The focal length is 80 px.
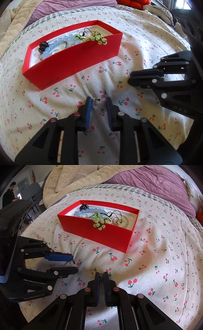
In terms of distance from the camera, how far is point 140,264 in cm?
12.4

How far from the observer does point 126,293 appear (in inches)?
2.77

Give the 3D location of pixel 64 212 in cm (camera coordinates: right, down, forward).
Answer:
(-9.8, -11.2, 17.0)

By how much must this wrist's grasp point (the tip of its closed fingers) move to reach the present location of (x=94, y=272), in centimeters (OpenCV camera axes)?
(-1.4, -0.5, 0.4)

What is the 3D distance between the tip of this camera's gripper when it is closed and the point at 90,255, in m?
0.04

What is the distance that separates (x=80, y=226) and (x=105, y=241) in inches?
2.28

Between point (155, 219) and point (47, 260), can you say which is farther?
point (155, 219)

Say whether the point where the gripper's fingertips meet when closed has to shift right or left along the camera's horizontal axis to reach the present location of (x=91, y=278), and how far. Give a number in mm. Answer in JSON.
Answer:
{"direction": "left", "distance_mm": 19}

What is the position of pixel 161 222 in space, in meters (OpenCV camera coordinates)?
(0.191, -0.104, 0.182)

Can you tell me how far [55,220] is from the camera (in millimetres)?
230

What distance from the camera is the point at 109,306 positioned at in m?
0.07

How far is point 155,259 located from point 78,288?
5.74 inches

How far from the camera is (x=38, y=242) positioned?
0.11 metres

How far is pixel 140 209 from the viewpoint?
0.711ft

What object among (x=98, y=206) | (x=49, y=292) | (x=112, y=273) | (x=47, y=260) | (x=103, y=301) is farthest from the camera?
(x=98, y=206)

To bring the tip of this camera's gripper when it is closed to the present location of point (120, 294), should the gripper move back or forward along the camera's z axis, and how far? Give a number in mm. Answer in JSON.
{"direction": "back", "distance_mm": 60}

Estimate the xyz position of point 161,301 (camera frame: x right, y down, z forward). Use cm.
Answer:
(10.3, 8.1, 8.7)

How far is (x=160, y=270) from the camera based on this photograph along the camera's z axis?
0.351 feet

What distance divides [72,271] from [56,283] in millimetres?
45

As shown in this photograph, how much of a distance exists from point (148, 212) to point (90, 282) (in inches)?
10.54

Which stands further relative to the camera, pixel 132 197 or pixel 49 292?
pixel 132 197

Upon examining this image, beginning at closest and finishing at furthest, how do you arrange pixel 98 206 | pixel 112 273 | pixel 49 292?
pixel 49 292 < pixel 112 273 < pixel 98 206

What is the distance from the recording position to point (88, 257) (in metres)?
0.15

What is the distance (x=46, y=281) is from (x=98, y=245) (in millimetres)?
116

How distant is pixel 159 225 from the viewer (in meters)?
0.18

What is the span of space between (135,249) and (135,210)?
3.57 inches

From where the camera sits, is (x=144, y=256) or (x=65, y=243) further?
(x=65, y=243)
